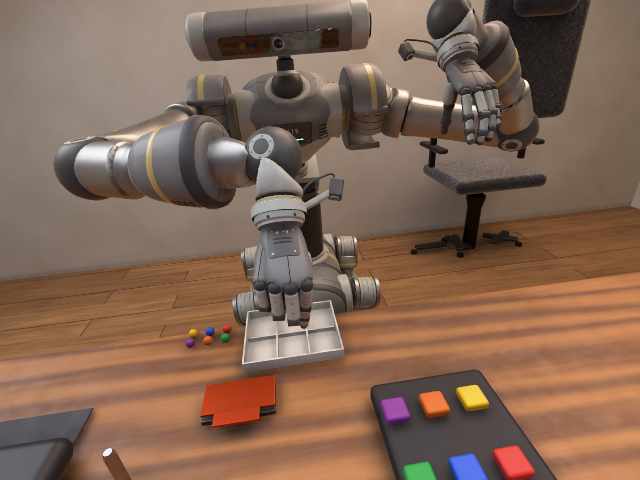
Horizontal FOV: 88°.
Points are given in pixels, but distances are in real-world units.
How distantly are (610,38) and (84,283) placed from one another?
12.576 feet

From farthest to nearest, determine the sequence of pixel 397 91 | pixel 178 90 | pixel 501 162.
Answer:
pixel 501 162 → pixel 178 90 → pixel 397 91

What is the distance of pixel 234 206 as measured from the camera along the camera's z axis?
2332 millimetres

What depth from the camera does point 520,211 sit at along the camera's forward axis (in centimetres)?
265.6

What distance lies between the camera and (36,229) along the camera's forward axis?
7.296 ft

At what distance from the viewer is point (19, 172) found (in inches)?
81.07

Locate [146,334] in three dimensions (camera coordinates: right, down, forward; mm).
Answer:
(-906, 494, 1739)

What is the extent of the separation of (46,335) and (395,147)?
2.354 m

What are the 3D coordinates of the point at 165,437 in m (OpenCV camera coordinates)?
(-0.202, 0.258, 0.434)

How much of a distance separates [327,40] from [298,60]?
5.024 ft

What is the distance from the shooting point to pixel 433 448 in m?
0.374

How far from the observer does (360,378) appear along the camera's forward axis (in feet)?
1.630

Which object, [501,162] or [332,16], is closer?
[332,16]

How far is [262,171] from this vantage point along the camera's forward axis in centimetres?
37.0

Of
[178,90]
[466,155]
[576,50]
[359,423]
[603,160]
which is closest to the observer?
[359,423]

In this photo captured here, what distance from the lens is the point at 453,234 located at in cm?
240.4

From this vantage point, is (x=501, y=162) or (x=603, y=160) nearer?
(x=501, y=162)

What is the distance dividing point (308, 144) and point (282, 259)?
0.513m

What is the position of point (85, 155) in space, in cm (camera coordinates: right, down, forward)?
(-31.9, -11.5, 45.2)

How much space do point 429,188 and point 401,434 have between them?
2.279 m

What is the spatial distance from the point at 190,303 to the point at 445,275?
5.056 feet

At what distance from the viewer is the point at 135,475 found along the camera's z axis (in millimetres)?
394

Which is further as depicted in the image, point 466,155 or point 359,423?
point 466,155
